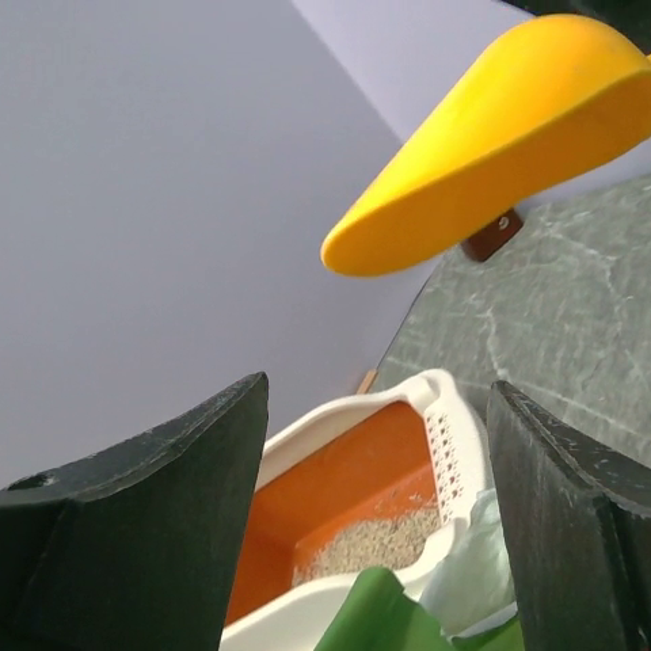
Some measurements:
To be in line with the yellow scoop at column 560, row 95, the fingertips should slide 0.05 metres right.
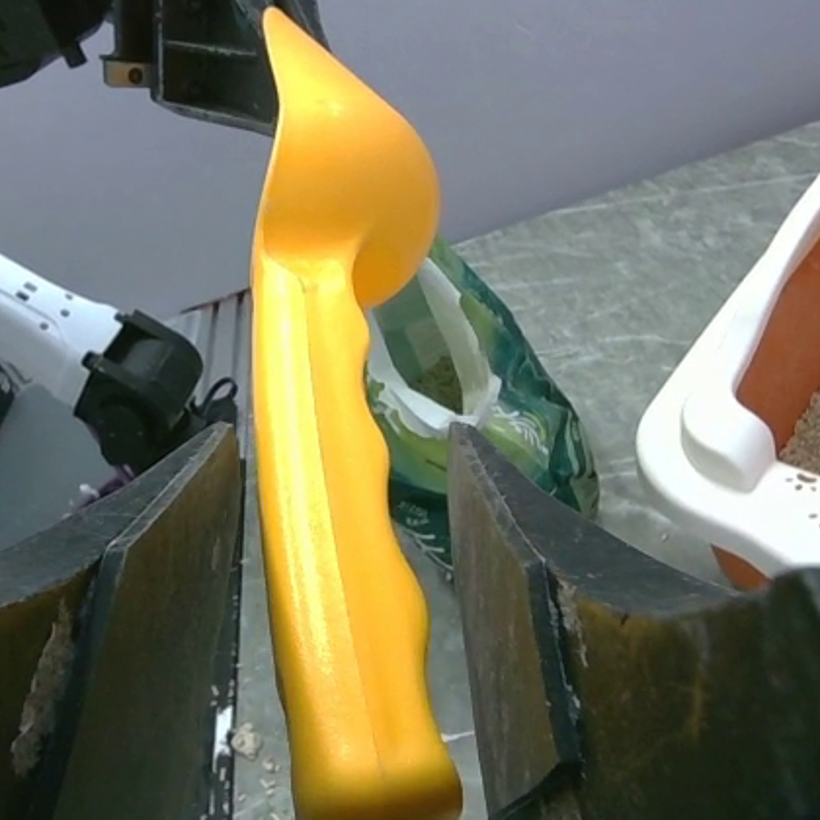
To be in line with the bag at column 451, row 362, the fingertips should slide 0.04 metres right.
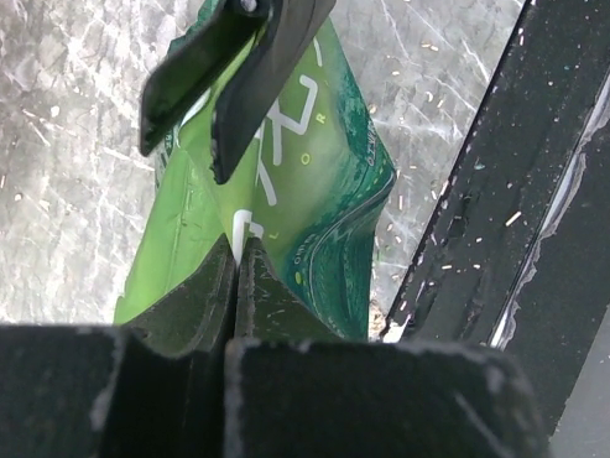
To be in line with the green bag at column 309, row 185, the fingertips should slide 0.02 metres right.
